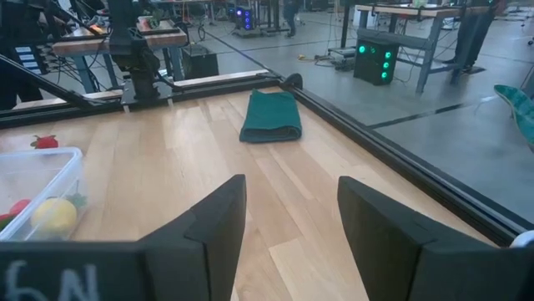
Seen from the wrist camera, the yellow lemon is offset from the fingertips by 24.2 cm left.
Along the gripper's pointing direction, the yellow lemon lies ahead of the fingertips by 15.3 cm.
